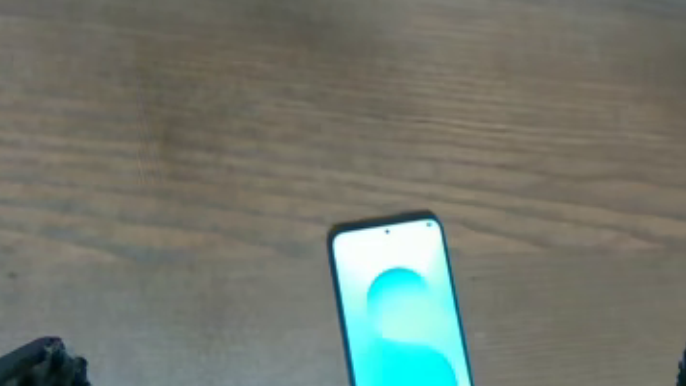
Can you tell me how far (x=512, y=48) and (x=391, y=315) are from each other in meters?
0.216

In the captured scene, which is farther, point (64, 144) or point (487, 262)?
point (487, 262)

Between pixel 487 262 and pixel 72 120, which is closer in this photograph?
pixel 72 120

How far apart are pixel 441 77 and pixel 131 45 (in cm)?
20.2

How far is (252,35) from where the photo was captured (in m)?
0.400

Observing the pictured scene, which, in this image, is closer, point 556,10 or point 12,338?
point 12,338

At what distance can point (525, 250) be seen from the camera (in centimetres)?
42.2

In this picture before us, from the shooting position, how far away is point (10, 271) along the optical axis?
342 millimetres

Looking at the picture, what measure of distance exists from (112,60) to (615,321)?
14.68 inches

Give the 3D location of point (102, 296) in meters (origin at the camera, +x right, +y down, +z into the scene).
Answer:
(-0.129, 0.056, 0.351)

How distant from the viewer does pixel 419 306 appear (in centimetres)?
38.7

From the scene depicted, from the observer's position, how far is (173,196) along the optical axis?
1.214 ft

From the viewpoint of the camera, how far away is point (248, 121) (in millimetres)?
389

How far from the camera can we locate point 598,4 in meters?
0.481

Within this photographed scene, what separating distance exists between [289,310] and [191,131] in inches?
4.77

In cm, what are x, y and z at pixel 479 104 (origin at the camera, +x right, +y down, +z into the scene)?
(9.7, -6.3, 43.5)

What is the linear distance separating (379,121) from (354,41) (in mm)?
58

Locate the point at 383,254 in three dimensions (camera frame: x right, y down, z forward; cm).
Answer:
(2.5, 3.8, 38.7)

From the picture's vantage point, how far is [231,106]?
388mm

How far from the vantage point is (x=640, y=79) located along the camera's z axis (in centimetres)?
47.8

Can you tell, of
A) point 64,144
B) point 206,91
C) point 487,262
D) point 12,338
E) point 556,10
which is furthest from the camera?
point 556,10

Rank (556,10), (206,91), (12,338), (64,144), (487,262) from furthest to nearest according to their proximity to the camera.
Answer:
(556,10), (487,262), (206,91), (64,144), (12,338)

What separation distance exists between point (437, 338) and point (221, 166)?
168 mm
